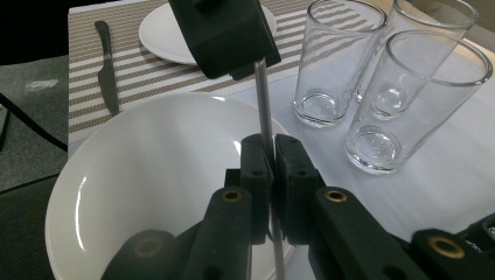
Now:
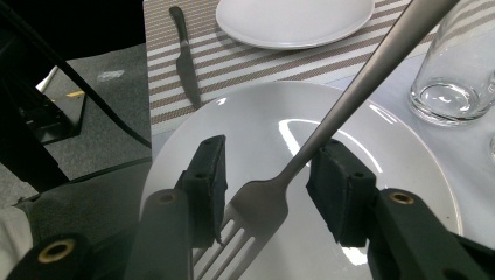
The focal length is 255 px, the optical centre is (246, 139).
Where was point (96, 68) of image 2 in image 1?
[23, 77]
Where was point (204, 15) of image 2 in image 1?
[131, 31]
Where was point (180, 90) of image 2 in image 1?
[100, 100]
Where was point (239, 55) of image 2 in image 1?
[160, 69]
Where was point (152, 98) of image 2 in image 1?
[71, 108]
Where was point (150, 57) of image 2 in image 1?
[72, 69]
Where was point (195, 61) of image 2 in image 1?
[117, 73]
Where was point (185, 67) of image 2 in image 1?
[106, 79]
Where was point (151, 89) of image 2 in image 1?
[71, 100]
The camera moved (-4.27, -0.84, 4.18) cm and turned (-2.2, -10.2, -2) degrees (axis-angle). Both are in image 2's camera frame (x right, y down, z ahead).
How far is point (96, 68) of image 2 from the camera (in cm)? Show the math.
Match in image 1: (23, 77)
Lens distortion: small
Corrected for the turn = (23, 77) rotated by (2.2, 10.2, 2) degrees = (93, 69)
Parallax in x = 93 - 96 = -3 px, too small to triangulate
Depth: about 153.4 cm
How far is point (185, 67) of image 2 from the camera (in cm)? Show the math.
Match in image 1: (106, 79)
Lens distortion: small
Corrected for the turn = (106, 79) rotated by (2.2, 10.2, 2) degrees = (161, 70)
Parallax in x = 161 - 185 = -24 px
Pixels from centre = 161 - 246 = -85 px
Depth = (focal length * move right - pixels from centre * move ahead) / parallax = (255 * (-4.27) - (-85) * 4.18) / (-24) = (-1088.85 - (-355.3)) / (-24) = -733.55 / (-24) = 30.6 cm
